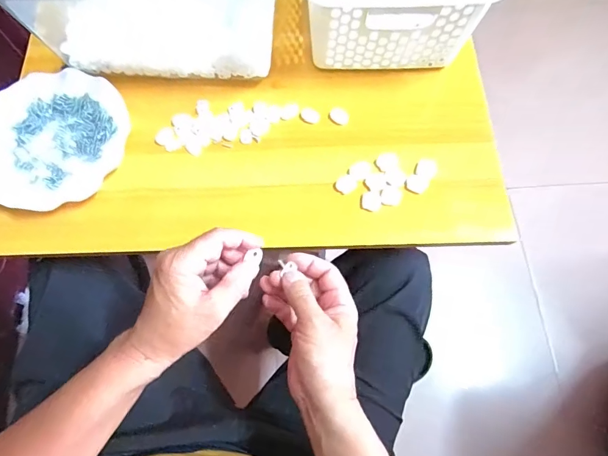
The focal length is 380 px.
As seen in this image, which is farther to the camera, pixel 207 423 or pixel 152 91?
pixel 152 91

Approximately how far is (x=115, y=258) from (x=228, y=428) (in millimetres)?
249

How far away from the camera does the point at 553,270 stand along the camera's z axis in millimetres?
995

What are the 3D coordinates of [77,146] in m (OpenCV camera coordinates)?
(-0.273, -0.099, 0.442)

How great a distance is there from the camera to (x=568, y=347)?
968mm

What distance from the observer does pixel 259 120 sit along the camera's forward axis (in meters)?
0.46

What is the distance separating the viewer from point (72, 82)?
1.490 feet

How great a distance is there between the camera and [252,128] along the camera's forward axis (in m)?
0.46

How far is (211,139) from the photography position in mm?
454

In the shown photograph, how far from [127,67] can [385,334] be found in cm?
44.3

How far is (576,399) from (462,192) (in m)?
0.73

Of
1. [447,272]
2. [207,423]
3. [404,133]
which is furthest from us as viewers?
[447,272]

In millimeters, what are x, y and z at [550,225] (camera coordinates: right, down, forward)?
(608, -7, 992)

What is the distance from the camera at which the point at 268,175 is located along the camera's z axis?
1.482ft

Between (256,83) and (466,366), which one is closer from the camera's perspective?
(256,83)

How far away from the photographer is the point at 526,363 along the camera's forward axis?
0.88m

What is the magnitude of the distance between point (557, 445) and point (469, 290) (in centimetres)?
36.3

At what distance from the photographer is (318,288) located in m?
0.37

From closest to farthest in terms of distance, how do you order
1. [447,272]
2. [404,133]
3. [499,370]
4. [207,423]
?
[207,423] < [404,133] < [499,370] < [447,272]

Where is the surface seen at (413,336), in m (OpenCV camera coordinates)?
(0.123, 0.123, 0.442)

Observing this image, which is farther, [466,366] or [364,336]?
[466,366]

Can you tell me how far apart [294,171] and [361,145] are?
8.5 centimetres

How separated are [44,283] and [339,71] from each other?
44.6cm
